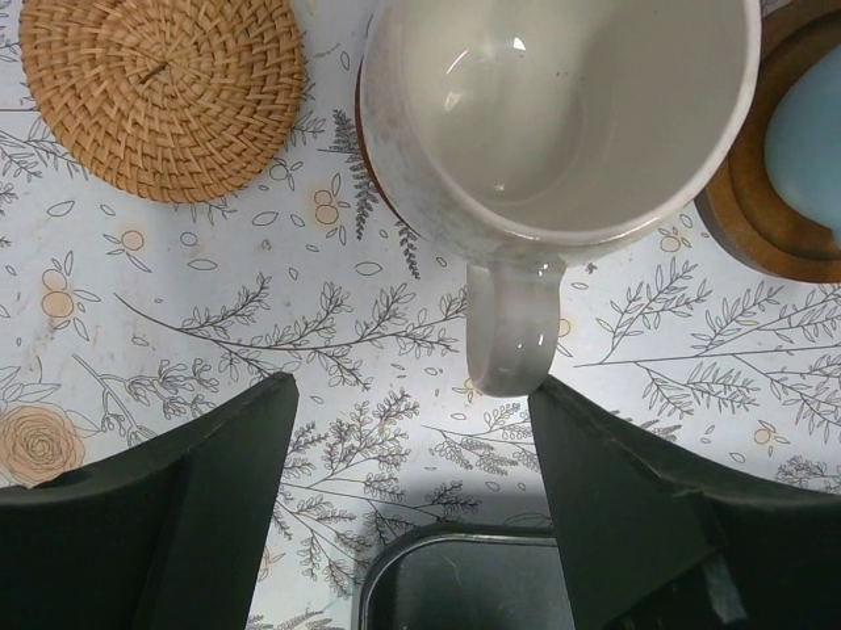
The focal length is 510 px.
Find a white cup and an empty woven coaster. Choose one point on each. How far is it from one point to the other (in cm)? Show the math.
White cup: pixel (565, 118), depth ≈ 17.9 cm
Empty woven coaster: pixel (162, 92), depth ≈ 18.5 cm
Gap in the image plane ≈ 14.6 cm
Depth gap = 18.5 - 17.9 = 0.6 cm
Distance = √(gap in the image plane² + depth gap²) = √(14.6² + 0.6²) = 14.6 cm
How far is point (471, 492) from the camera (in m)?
0.23
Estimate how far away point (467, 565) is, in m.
0.23
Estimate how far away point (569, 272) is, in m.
0.21
